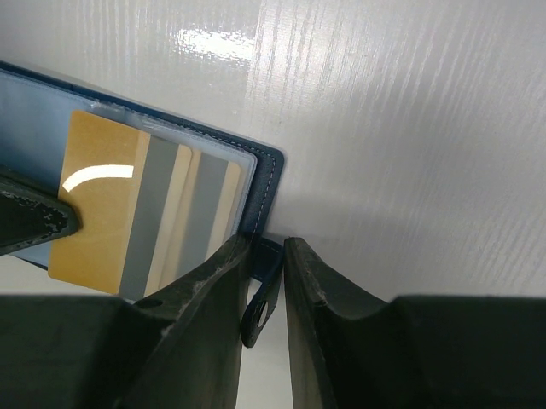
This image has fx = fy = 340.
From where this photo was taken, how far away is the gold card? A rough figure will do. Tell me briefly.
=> Its depth is about 16cm.
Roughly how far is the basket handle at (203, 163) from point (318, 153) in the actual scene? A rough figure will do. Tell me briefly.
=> I don't see any basket handle in this image.
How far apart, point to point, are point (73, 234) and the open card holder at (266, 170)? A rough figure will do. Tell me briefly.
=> 10cm or so.
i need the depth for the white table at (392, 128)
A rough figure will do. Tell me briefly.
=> Approximately 13cm.
